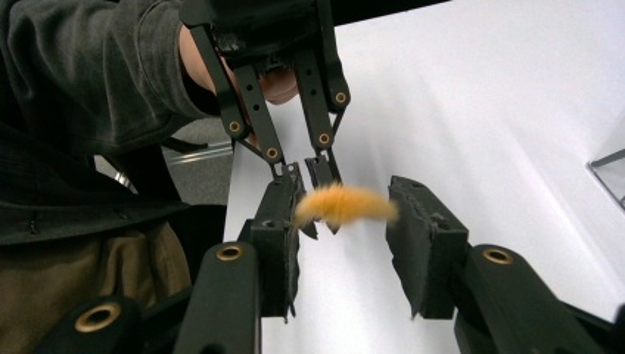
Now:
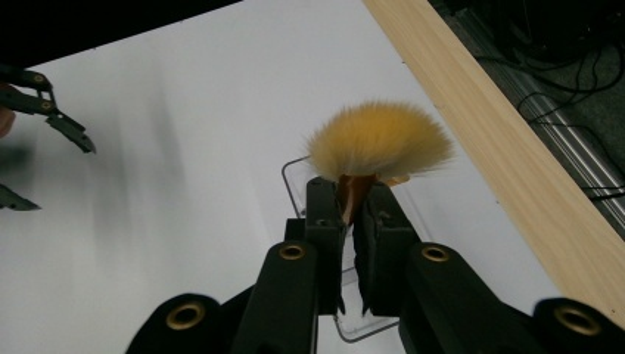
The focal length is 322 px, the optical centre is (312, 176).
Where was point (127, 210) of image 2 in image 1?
[365, 148]
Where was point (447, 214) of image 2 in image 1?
out of view
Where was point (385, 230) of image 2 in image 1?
on the gripper
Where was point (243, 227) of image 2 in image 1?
[512, 175]
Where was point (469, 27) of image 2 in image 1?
out of view
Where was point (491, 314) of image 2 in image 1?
on the gripper
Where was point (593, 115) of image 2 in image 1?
out of view
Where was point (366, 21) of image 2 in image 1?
out of view
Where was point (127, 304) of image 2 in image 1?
[372, 233]
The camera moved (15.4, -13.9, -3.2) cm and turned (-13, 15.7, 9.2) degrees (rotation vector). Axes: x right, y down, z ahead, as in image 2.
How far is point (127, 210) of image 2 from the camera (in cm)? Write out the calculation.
In image 1: (365, 148)
Lens distortion: small
With the camera's turn undone = (365, 148) rotated by (13, -15.7, -9.2) degrees = (265, 70)
Parallax in y = 70 − 210 = -140 px
Pixels from centre = 70 − 176 = -106 px
Depth = (focal length × move down − pixels from centre × move ahead) / parallax = (322 × (-13.9) − (-106) × (-3.2)) / (-140) = (-4475.8 − 339.2) / (-140) = -4815 / (-140) = 34.4 cm
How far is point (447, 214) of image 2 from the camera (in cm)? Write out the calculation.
In image 1: out of view, so can't triangulate
Depth ≈ 32.1 cm
